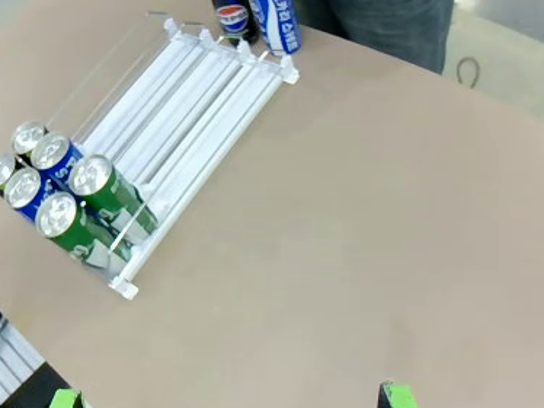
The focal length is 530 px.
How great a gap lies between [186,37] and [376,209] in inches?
16.38

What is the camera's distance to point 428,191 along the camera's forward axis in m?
0.602

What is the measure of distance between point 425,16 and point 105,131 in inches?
20.96

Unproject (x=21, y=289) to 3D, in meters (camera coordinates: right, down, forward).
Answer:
(-0.346, 0.115, 0.669)

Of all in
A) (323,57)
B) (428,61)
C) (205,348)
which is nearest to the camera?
(205,348)

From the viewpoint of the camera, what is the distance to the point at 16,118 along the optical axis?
83.1 cm

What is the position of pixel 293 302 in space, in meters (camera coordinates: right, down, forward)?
(0.024, 0.108, 0.577)

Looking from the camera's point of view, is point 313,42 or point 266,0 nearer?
point 266,0

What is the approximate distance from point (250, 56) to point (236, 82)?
1.72 inches

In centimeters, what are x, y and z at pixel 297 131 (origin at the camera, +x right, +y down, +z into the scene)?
(3.3, -9.3, 68.0)

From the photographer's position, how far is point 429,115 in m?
0.648

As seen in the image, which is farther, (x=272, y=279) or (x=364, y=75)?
(x=364, y=75)

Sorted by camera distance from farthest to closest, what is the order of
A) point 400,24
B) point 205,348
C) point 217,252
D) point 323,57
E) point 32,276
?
point 400,24 > point 323,57 > point 32,276 > point 217,252 > point 205,348

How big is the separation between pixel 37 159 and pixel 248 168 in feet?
0.855

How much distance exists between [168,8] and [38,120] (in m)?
0.292

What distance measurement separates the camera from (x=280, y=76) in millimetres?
723

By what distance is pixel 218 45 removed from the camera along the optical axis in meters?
0.768

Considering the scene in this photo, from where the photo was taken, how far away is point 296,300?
1.895 ft

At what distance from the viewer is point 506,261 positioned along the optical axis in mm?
544

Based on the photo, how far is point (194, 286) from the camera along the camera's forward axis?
0.613 m

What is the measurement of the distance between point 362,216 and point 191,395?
0.920ft

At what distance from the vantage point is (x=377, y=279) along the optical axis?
569mm
